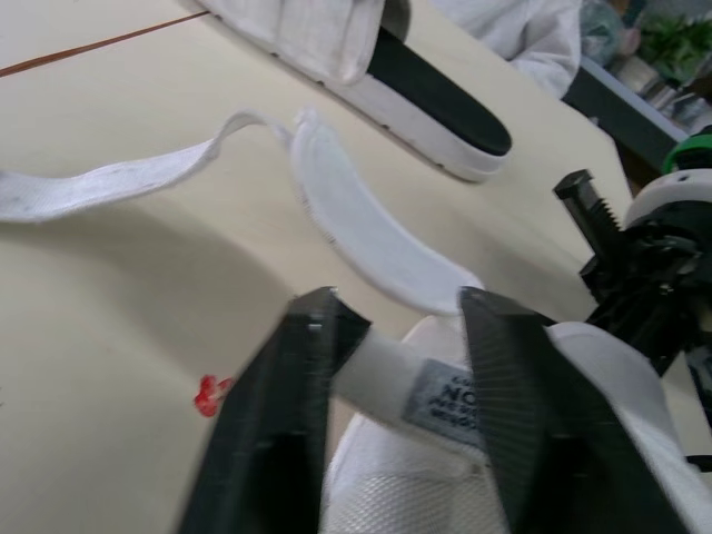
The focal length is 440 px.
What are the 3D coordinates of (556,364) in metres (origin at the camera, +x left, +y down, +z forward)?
(-0.031, 0.015, 0.068)

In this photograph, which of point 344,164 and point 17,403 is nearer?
point 17,403

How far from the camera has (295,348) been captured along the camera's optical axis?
7.3cm

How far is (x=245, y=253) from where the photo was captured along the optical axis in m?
0.159

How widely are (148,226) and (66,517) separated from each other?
3.39 inches

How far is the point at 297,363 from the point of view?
70 millimetres

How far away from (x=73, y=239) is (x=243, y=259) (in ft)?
0.170

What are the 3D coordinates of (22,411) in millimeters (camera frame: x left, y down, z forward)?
(76, 33, 97)

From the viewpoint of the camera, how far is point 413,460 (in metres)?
0.102

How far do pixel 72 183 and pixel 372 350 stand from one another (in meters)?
0.114

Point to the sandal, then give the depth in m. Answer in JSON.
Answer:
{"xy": [379, 490], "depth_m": 0.101}

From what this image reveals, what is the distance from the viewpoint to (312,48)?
270mm

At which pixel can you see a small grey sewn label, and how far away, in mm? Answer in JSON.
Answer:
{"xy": [444, 402], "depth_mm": 94}

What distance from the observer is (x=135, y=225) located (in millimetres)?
142

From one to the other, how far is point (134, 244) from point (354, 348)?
8.7cm

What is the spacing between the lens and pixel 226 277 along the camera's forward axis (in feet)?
0.486

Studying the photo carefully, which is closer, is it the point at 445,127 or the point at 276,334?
the point at 276,334

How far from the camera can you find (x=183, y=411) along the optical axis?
11.5 centimetres

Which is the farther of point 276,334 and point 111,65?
point 111,65
